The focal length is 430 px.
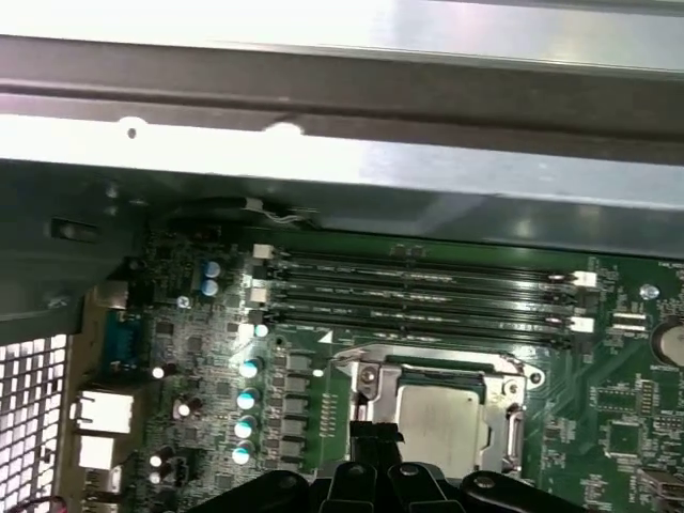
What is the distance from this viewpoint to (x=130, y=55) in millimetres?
63

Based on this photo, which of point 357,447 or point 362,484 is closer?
point 362,484

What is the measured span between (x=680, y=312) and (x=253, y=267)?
20.7 cm

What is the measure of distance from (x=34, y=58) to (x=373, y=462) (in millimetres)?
120

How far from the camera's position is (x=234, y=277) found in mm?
212

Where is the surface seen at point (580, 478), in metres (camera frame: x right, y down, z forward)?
(0.117, 0.105, 0.203)

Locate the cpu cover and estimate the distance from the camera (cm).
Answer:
(369, 383), 20.3 cm

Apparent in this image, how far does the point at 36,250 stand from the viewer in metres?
0.123

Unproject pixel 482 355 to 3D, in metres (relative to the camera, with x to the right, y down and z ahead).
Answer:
(0.069, 0.045, 0.205)

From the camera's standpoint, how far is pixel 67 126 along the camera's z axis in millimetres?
64

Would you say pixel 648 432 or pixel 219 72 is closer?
pixel 219 72

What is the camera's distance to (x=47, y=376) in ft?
0.550

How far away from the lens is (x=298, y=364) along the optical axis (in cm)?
20.3

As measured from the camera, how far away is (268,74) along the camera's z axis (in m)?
0.062

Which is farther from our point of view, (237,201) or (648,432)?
(648,432)

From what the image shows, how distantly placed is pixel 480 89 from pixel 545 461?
20.4 cm

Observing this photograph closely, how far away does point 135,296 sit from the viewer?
0.198 metres
